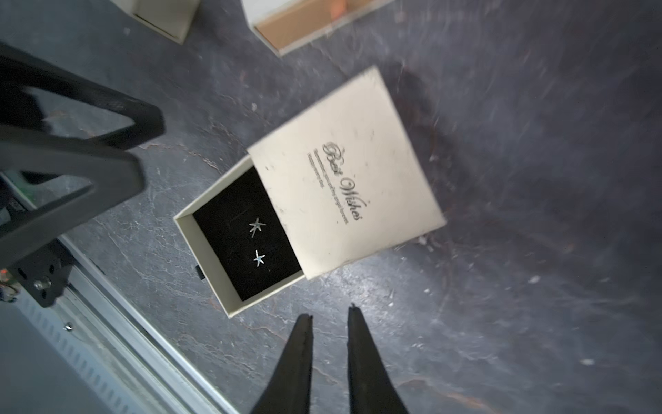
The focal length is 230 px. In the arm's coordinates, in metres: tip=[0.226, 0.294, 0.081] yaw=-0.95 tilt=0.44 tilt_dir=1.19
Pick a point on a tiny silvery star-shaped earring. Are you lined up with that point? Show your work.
Tiny silvery star-shaped earring: pixel (256, 225)
Where the gripper would land: (351, 268)
Gap right in the image: about -0.063 m
Gap up in the image: about 0.029 m
Image right, in the arm's axes = (cos(yaw), sin(yaw)) = (cos(-0.95), sin(-0.95)) = (0.582, -0.813)
Image up, in the arm's axes = (-sin(yaw), cos(yaw)) = (0.813, 0.582)
Move = gap right * image right + gap up * image up = -0.063 * (0.582, -0.813) + 0.029 * (0.813, 0.582) = (-0.013, 0.068) m
New position = tip + move = (0.226, 0.294) + (-0.013, 0.068) = (0.213, 0.362) m
Length of the move = sqrt((-0.013)^2 + 0.068^2) = 0.069 m
Lined up (within 0.02 m)? 0.069 >= 0.02, so no
